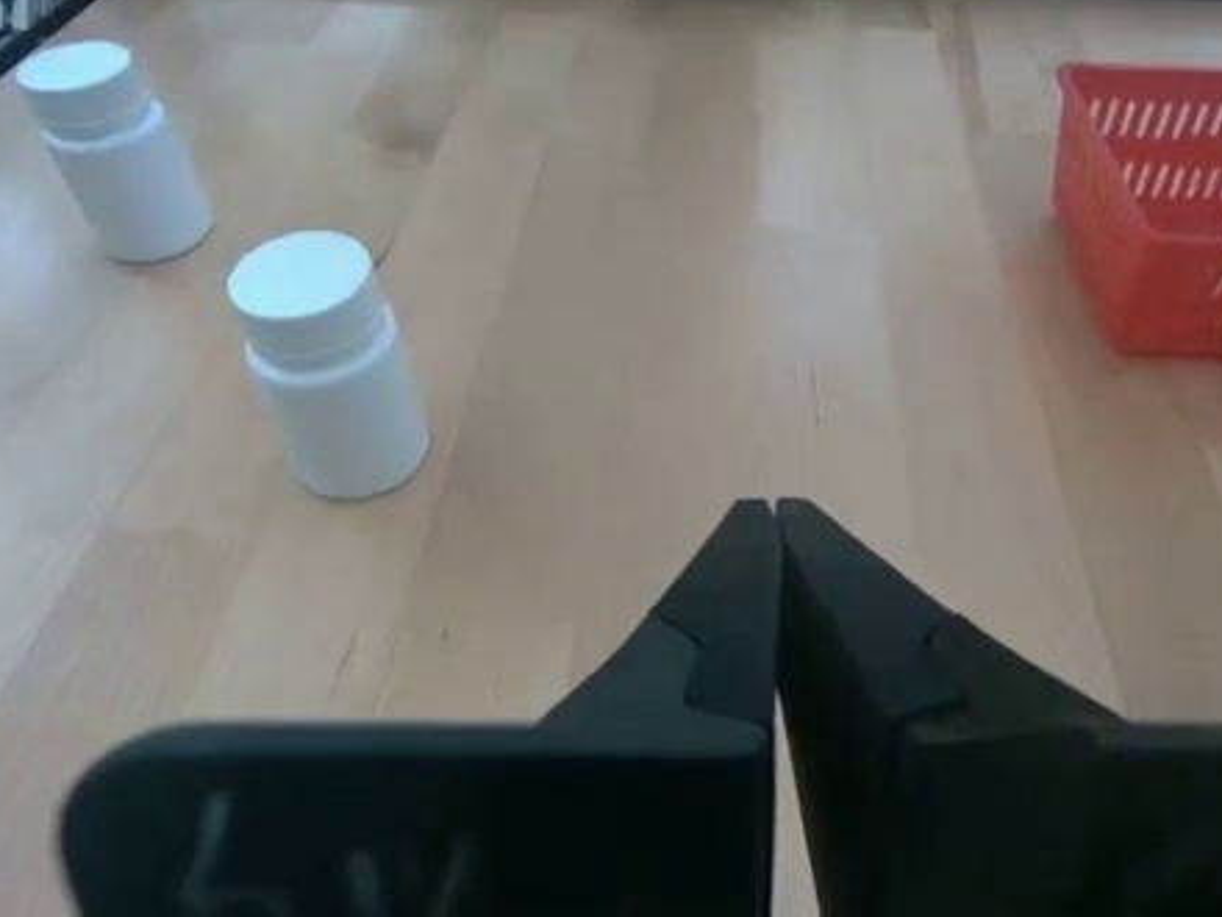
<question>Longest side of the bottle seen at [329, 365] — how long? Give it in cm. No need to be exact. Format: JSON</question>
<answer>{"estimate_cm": 8}</answer>
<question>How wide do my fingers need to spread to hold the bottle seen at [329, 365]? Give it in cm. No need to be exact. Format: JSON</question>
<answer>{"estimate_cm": 4}</answer>
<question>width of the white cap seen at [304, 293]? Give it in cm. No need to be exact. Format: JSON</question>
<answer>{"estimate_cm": 3}</answer>
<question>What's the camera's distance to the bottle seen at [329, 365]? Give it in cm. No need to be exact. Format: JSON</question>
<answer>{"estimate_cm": 23}</answer>
